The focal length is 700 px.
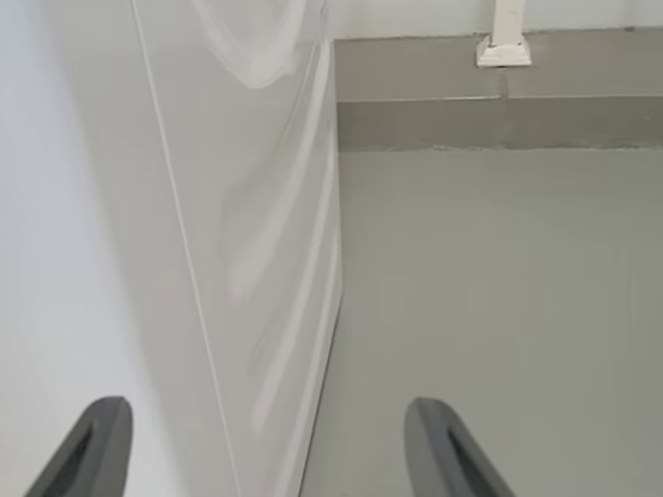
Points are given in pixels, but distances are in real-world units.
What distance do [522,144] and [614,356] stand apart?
38.9cm

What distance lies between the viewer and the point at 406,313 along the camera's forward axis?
676mm

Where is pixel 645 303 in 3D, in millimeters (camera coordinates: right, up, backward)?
(296, -54, -691)

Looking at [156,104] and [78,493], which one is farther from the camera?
[156,104]

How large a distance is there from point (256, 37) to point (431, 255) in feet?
1.508

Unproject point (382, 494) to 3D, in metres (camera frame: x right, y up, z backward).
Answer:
(0.037, -0.186, -0.512)

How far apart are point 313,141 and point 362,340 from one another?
232 mm

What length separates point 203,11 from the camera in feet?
0.838

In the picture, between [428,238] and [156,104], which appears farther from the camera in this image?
[428,238]

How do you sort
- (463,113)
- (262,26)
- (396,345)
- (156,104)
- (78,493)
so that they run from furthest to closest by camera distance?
(463,113)
(396,345)
(262,26)
(156,104)
(78,493)

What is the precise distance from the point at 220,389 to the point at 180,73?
0.441 feet

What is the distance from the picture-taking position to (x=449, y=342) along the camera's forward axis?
647 mm

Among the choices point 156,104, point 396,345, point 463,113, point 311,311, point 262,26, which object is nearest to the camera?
point 156,104

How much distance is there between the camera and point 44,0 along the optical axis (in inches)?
5.95

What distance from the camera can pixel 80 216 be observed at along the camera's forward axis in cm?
17.6

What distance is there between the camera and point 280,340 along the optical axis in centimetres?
40.5

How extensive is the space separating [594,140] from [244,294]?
74.8cm

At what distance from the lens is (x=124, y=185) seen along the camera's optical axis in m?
0.194

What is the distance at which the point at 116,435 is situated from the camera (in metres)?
0.083

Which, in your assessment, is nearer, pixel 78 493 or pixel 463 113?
pixel 78 493

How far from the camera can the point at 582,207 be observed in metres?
0.825

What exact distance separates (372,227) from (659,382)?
33.1 cm

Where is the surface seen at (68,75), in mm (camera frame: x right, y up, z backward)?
(-64, 42, -162)
